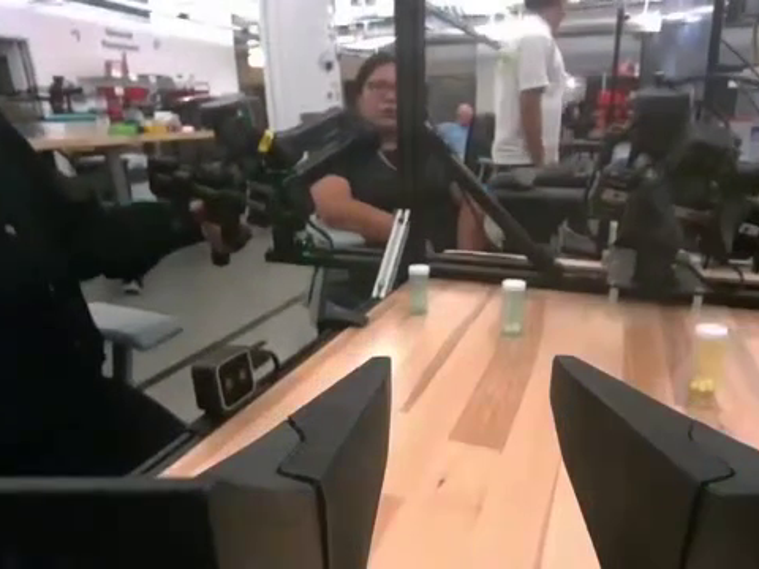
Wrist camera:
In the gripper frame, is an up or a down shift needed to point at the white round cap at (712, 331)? down
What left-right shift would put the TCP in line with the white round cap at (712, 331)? right 0.245m
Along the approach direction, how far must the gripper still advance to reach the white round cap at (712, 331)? 0.315m
